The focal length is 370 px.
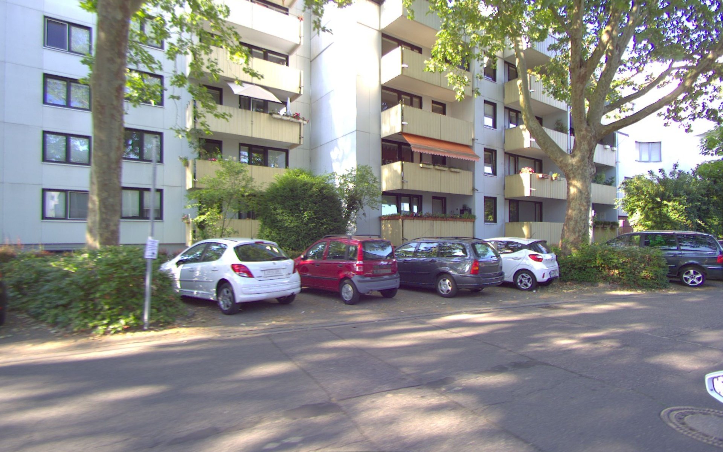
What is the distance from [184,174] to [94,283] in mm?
13612

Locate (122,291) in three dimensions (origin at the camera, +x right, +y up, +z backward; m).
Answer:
(-4.13, -1.03, -6.35)

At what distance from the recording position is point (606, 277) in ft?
38.3

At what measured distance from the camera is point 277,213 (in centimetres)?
1398

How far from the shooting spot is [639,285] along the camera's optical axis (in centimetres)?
1127

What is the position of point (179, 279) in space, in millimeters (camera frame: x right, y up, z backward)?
(-4169, -1104, -8388)

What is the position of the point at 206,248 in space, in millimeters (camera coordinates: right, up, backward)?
(-3448, -412, -8092)

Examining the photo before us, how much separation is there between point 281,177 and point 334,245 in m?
6.78

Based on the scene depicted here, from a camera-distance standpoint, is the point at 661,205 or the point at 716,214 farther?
the point at 716,214

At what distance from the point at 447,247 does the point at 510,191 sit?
14116 mm

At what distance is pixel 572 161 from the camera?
42.3 ft

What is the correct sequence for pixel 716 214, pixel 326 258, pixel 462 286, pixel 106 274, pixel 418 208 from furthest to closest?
1. pixel 716 214
2. pixel 418 208
3. pixel 462 286
4. pixel 326 258
5. pixel 106 274

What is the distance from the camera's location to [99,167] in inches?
285

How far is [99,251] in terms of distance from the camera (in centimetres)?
673

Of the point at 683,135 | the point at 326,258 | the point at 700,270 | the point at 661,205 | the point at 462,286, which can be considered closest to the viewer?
the point at 326,258

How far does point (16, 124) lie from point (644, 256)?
87.6 ft

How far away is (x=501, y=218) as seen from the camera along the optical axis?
22.8m

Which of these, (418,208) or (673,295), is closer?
(673,295)

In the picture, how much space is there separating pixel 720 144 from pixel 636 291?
66.3 feet

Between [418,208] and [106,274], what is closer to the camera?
[106,274]

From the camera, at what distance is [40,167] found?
1820 cm

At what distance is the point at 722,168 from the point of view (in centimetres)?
2197

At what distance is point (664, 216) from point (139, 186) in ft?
92.3
